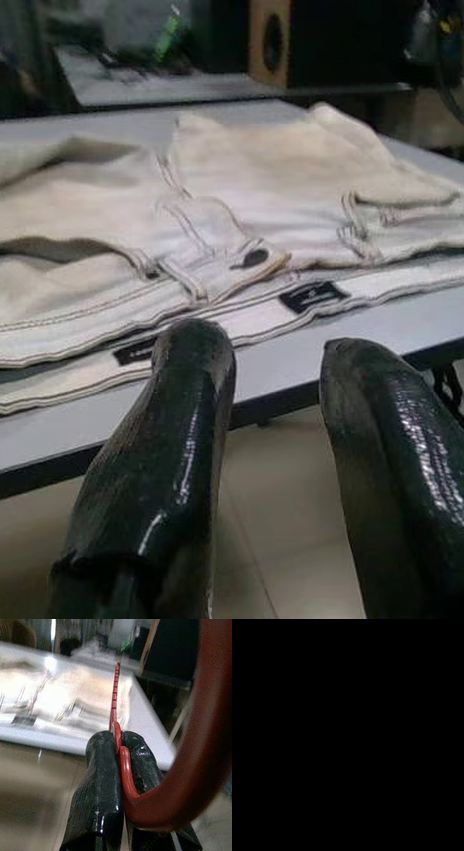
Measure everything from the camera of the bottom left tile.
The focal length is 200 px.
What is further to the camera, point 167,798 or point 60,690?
point 60,690

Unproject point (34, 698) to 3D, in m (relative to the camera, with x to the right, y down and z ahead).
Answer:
(-0.183, -0.082, 0.429)

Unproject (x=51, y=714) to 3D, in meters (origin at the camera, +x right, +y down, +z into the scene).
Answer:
(-0.135, -0.042, 0.399)

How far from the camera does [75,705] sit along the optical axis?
448 millimetres

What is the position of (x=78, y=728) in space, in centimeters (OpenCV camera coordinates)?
(-7.6, -1.4, 39.1)

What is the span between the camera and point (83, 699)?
0.51 metres

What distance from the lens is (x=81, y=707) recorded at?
453 millimetres

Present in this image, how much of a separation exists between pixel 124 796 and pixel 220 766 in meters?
0.03

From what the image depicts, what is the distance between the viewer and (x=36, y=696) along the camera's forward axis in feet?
1.44

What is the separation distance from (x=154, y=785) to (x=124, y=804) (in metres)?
0.01

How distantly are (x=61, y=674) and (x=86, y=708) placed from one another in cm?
24.7

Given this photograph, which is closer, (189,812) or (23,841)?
(189,812)

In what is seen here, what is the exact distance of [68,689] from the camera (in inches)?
21.37

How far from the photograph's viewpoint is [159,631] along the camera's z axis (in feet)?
3.09

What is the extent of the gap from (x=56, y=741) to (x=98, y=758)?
0.29 meters

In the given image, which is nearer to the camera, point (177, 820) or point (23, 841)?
point (177, 820)

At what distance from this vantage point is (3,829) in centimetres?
81.9

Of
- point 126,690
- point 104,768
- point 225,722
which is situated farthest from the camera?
point 126,690

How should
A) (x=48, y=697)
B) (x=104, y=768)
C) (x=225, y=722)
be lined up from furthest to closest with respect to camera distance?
(x=48, y=697), (x=104, y=768), (x=225, y=722)

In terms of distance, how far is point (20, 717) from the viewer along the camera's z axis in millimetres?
365

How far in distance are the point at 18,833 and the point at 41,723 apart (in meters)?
0.69

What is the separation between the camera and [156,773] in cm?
6.7

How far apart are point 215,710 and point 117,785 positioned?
1.38 inches
